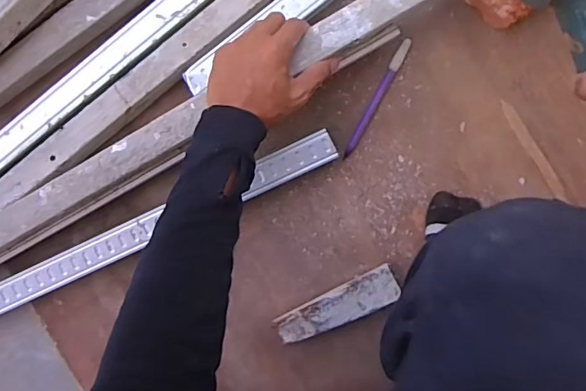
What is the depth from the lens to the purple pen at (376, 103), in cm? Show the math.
Opposite edges: (410, 39), (343, 158)
Actual size across the view: about 15.5 cm
Apparent size = sqrt((410 - 343)^2 + (158 - 39)^2) = 137 px
Focal length: about 500 px
Distance from the camera = focal length * actual size / apparent size = 500 * 15.5 / 137 = 56.6 cm
